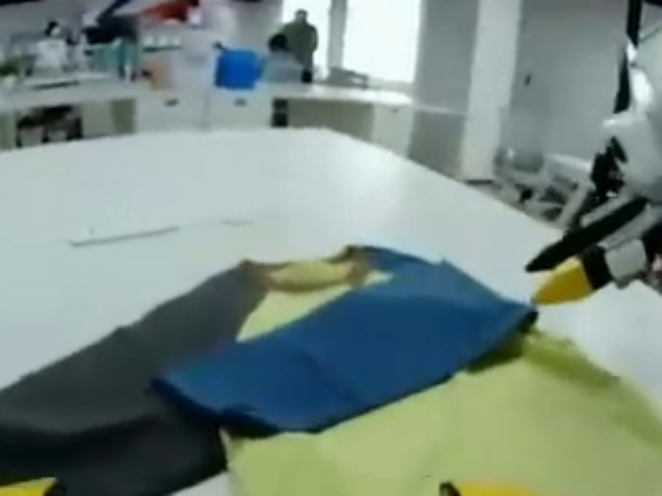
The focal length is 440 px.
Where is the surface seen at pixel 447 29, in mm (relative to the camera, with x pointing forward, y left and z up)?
(3750, -1187, 2090)

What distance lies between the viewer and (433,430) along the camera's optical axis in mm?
259

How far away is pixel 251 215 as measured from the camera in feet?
1.79

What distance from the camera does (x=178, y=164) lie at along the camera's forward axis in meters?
0.73

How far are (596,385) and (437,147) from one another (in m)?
3.88

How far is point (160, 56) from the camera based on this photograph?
2.19 metres

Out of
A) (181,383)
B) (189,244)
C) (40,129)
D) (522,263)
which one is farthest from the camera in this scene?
(40,129)

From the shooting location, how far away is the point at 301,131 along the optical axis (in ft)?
3.77

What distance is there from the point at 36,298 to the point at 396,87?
4914 mm

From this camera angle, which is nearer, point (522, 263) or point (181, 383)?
point (181, 383)

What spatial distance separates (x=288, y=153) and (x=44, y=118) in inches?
170.06

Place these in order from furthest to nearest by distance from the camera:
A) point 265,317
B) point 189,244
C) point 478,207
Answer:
1. point 478,207
2. point 189,244
3. point 265,317

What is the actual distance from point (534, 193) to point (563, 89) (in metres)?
1.73

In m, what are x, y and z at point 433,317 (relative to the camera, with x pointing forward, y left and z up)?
(0.351, -0.085, -0.054)

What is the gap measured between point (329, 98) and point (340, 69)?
1882mm

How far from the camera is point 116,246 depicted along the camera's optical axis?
42.3cm

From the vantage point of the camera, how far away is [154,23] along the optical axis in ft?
16.88

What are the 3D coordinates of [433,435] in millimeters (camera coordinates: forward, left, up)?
(255, -69, -115)

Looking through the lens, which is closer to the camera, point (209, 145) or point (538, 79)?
point (209, 145)

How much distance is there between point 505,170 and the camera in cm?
314.9

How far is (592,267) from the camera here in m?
0.30

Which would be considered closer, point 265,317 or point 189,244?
point 265,317

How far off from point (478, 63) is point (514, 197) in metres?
1.31
